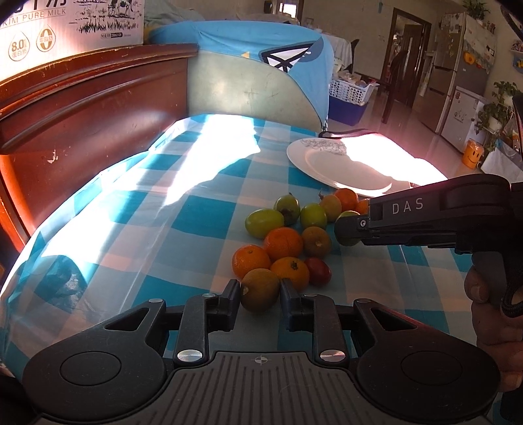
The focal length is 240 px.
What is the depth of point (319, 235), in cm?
21.0
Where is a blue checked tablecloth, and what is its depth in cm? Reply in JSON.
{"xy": [163, 229], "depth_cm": 22.8}
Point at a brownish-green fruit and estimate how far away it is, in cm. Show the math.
Location: (259, 289)
Endpoints: (259, 313), (260, 268)
Span in the image = √((260 - 259)² + (313 - 268)²) = 45 px
True span ≈ 2.8 cm
Distance = focal length · true span / span in the image = 240 · 2.8 / 45 = 14.9 cm
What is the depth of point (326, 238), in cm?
21.0
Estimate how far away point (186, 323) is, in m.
0.08
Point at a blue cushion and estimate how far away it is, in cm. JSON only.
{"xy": [228, 39], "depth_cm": 39.9}
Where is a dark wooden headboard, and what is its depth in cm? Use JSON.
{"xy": [81, 108], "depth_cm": 19.6}
